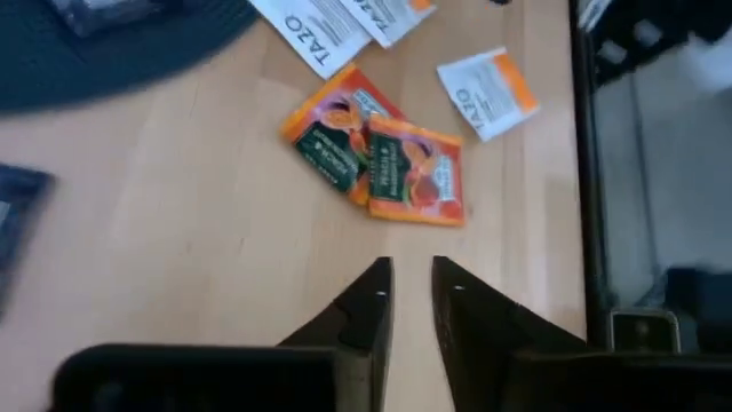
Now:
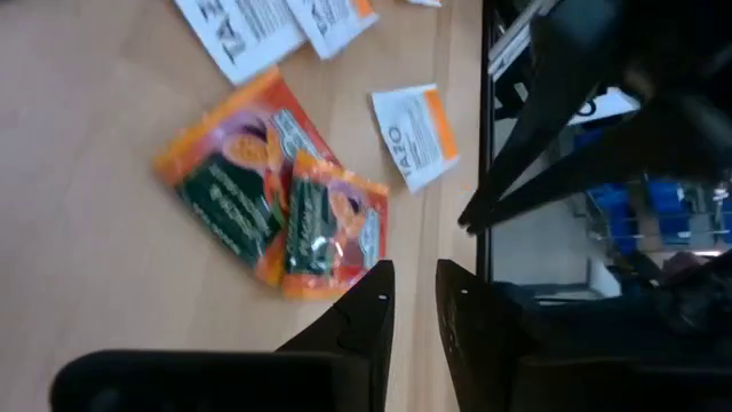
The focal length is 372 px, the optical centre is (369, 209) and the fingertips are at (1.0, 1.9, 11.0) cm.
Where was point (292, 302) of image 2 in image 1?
[380, 219]
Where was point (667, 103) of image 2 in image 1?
out of view
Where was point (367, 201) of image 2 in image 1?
[438, 149]
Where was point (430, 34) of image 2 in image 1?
[497, 7]
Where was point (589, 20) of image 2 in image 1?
out of view
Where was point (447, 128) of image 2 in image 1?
[522, 84]
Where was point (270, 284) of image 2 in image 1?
[360, 204]
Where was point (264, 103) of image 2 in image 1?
[346, 87]
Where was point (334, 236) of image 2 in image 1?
[409, 173]
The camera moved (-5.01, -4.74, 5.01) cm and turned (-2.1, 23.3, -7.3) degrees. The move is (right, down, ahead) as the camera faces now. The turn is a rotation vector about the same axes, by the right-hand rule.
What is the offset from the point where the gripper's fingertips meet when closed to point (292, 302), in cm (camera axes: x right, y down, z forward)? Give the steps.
Match in image 1: (380, 219)
Lens distortion: small
With the camera's turn undone = (380, 219) rotated by (2.1, -23.3, 7.3) degrees = (222, 197)
Disparity in y = 197 - 302 = -105 px
Pixels from centre = 197 - 209 = -12 px
Depth = (focal length * move down - pixels from centre * move ahead) / disparity = (372 * (-4.74) - (-12) * 5.01) / (-105) = (-1763.28 - (-60.12)) / (-105) = -1703.16 / (-105) = 16.2 cm
Right of the camera = (x - centre x) * depth / focal length = (292 - 369) * 16.2 / 372 = -3.4 cm
Down from the camera = (y - centre y) * depth / focal length = (302 - 209) * 16.2 / 372 = 4.0 cm
From the fingertips = (right, down, depth) - fingertips = (-3.4, 4.0, 16.2) - (1.0, 1.9, 11.0) = (-4.4, 2.1, 5.2) cm
If I closed now, would that point be between the fingertips? no
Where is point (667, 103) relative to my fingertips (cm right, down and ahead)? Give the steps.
Match in image 1: out of view, so can't triangulate
Depth by eye: about 10.3 cm
Right of the camera: about 8.4 cm
Down from the camera: about -3.0 cm
From the fingertips = (right, down, depth) - fingertips = (8.4, -3.0, 10.3) - (1.0, 1.9, 11.0) = (7.4, -4.9, -0.7) cm
If I closed now, would that point be between the fingertips? no
